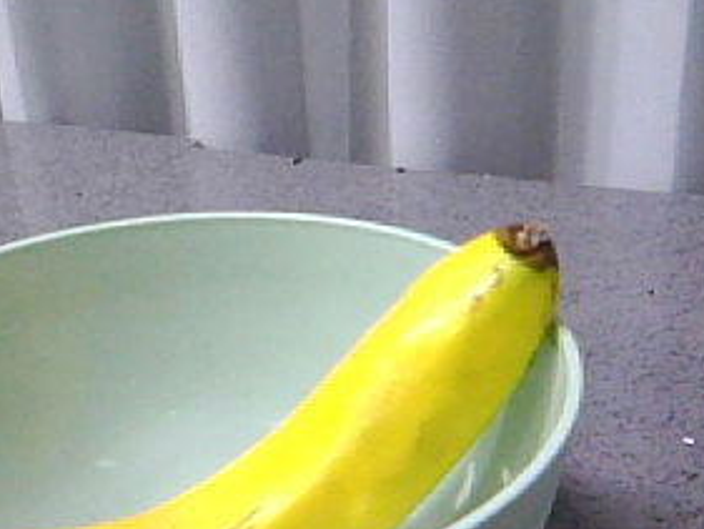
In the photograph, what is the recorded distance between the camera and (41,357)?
1.232 ft

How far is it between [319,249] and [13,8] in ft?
1.582

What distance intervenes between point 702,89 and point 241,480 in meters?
0.414

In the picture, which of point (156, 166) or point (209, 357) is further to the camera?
point (156, 166)

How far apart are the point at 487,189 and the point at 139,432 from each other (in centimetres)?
33.5

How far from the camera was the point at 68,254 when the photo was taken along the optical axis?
0.378 metres

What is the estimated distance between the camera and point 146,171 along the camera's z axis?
718 mm

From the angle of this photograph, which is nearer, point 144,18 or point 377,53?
point 377,53

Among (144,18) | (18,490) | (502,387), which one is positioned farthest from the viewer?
(144,18)

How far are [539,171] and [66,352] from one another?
16.24 inches

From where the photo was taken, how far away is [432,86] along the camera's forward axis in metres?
0.714

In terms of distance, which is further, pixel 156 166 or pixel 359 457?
pixel 156 166

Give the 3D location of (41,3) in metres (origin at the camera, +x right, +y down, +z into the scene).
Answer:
(-0.193, -0.161, 0.796)

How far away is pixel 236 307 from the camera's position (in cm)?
39.0

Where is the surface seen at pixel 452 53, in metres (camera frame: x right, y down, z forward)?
(0.057, -0.118, 0.704)

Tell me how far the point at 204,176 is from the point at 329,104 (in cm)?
10.1

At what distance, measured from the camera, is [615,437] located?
1.438 ft

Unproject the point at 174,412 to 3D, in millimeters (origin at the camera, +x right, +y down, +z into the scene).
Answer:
(-56, 47, 388)

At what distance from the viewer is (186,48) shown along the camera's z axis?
77.0 cm

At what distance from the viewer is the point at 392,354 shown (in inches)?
12.20

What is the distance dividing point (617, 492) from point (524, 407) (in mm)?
115

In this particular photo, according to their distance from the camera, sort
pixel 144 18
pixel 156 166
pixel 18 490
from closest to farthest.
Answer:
pixel 18 490 → pixel 156 166 → pixel 144 18

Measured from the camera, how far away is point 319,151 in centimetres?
77.6
